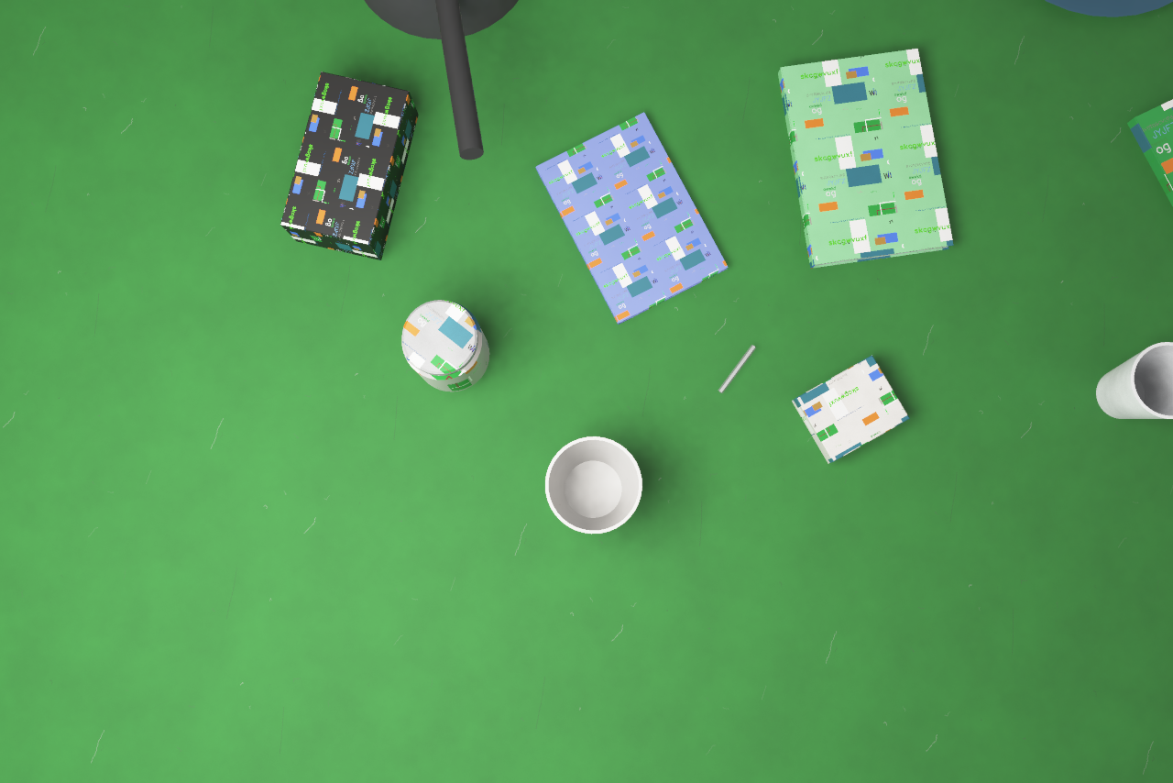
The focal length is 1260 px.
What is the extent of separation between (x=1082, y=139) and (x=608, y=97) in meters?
0.482

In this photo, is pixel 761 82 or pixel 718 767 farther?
pixel 761 82

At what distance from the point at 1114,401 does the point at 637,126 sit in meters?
0.534

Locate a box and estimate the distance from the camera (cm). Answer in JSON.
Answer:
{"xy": [850, 409], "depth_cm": 121.3}

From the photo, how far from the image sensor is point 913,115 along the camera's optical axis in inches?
49.60

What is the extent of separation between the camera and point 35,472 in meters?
1.234

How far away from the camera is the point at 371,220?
1.195m

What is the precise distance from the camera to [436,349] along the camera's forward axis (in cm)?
113.3

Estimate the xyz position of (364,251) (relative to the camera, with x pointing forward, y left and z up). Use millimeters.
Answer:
(1233, 218, 137)

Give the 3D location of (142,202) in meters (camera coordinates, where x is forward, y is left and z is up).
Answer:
(1.267, 0.448, 0.191)

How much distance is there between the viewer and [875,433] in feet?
3.972

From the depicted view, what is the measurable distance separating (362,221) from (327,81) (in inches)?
5.64

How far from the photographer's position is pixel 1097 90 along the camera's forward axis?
1.281 meters

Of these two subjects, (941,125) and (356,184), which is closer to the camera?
(356,184)

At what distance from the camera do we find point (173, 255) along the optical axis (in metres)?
1.261

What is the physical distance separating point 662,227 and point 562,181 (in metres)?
0.111

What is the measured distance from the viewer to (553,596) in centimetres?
121.9
